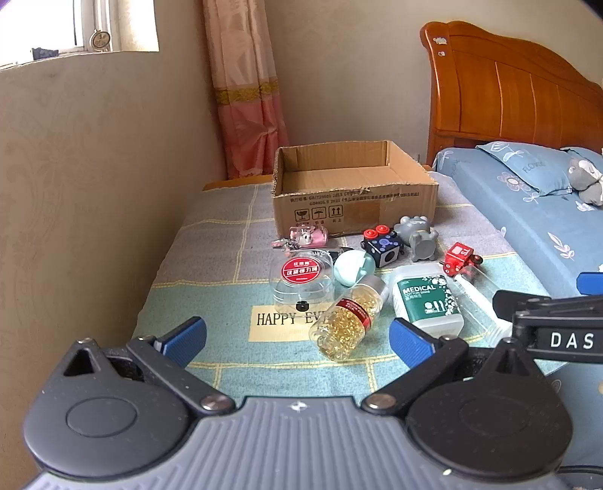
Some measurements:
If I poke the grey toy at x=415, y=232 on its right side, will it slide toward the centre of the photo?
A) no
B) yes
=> B
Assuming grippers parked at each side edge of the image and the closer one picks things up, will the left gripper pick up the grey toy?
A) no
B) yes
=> A
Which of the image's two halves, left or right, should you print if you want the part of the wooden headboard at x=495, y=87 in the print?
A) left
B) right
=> B
